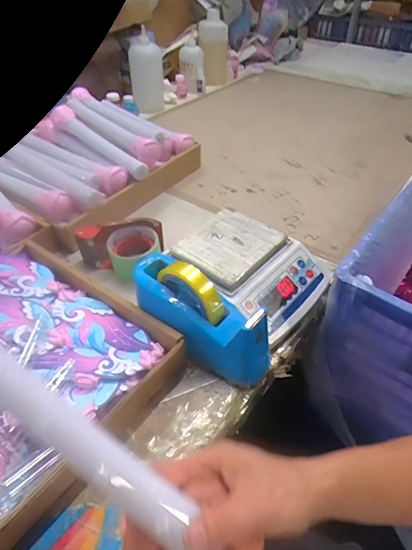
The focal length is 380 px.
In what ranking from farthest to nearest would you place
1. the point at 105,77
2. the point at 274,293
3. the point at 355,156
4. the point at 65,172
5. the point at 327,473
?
the point at 105,77
the point at 355,156
the point at 65,172
the point at 274,293
the point at 327,473

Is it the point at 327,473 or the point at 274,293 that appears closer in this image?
the point at 327,473

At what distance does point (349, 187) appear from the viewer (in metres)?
0.834

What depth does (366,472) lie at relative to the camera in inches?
11.65

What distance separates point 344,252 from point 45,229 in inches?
20.92

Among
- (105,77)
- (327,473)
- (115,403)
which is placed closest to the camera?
(327,473)

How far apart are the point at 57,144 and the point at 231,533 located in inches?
34.82

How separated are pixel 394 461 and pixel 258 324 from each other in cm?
18.6

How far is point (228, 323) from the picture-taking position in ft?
1.550

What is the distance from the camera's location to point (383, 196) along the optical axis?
2.750 feet

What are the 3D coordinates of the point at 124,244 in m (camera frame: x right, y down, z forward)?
(-0.143, -0.054, 0.657)

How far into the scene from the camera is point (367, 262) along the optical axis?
21.00 inches

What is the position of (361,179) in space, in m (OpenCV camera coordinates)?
(0.353, -0.217, 0.852)

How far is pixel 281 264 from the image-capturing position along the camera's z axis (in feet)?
1.865

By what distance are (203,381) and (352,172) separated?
0.639 metres

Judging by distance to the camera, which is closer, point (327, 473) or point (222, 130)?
point (327, 473)

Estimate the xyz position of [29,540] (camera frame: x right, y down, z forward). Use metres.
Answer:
(-0.176, 0.265, 0.376)

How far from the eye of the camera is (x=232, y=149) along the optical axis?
3.177ft

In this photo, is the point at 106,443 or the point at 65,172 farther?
the point at 65,172

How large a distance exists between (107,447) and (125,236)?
0.446 meters

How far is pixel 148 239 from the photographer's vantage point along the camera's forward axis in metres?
0.652

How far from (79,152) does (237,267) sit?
20.29 inches

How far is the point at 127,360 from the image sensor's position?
0.462 metres
